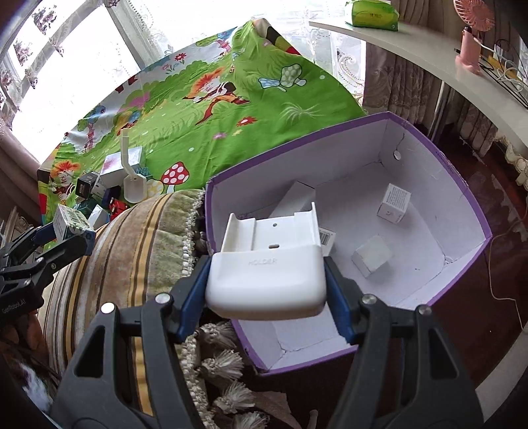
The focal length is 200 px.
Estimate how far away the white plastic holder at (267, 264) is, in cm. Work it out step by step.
True span: about 5.8 cm
Edges: (209, 273), (323, 257)
Span in pixels = sqrt((323 - 209)^2 + (273 - 257)^2) = 115 px
Distance from the camera = focal length * true span / span in pixels = 200 * 5.8 / 115 = 10.1 cm
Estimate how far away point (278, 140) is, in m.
0.273
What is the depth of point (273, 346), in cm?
20.3
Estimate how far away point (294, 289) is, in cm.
8.6
